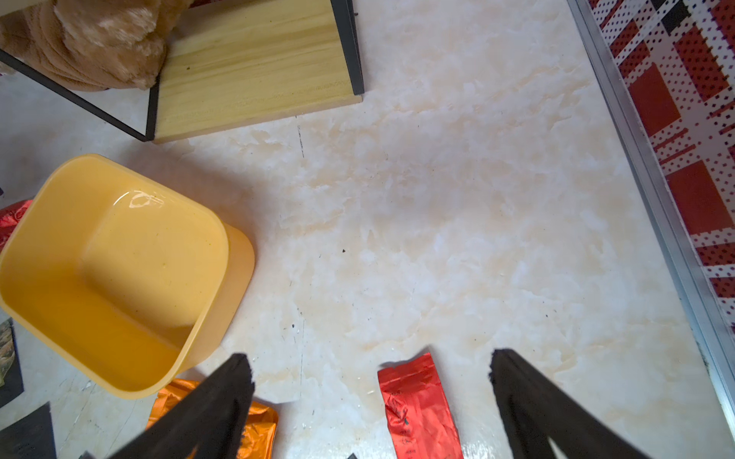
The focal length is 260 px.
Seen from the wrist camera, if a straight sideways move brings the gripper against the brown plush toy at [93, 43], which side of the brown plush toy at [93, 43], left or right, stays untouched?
Left.
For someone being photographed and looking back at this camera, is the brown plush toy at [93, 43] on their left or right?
Right.
